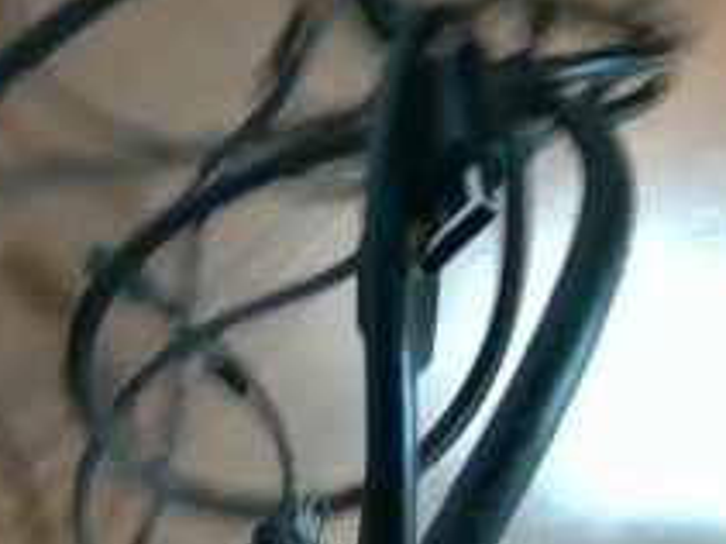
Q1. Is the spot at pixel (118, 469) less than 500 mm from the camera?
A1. yes

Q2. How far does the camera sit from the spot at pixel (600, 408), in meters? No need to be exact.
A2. 0.48 m, roughly.

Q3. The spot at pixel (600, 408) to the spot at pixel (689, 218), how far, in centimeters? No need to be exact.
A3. roughly 11 cm

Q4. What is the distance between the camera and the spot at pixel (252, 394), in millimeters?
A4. The camera is 407 mm from the spot at pixel (252, 394).

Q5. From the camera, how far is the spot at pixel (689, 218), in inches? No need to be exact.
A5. That's 20 in.

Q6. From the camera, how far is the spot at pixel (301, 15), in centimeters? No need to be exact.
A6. I'd say 44 cm.

